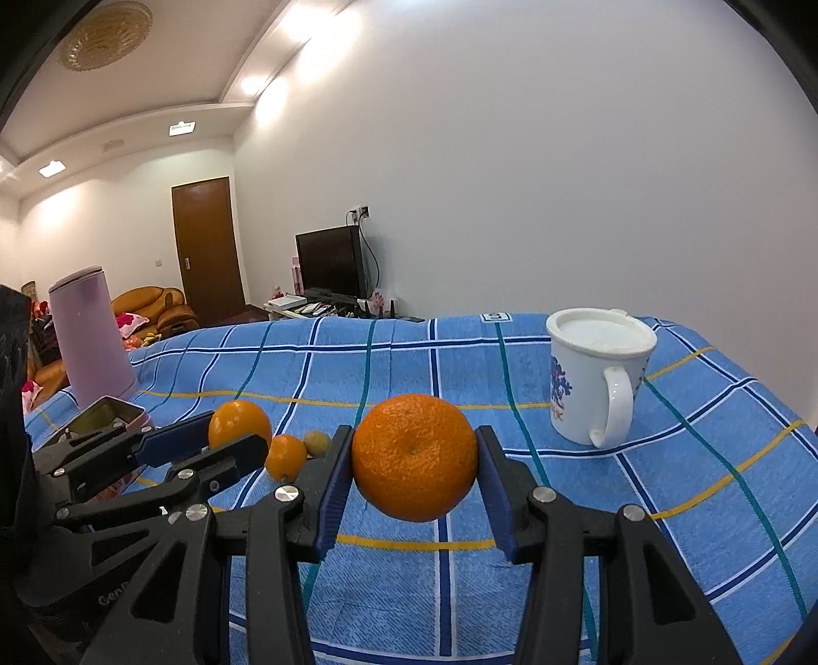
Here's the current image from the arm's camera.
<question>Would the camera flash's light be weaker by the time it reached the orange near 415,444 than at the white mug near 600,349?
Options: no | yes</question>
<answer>no</answer>
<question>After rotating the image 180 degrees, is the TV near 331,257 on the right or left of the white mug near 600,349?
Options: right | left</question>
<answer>right</answer>
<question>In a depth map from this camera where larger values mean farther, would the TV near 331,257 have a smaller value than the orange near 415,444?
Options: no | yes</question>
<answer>no</answer>
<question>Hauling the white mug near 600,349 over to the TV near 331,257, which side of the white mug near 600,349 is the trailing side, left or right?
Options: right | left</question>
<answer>right</answer>
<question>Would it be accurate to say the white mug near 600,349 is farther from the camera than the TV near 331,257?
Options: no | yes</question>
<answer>no</answer>
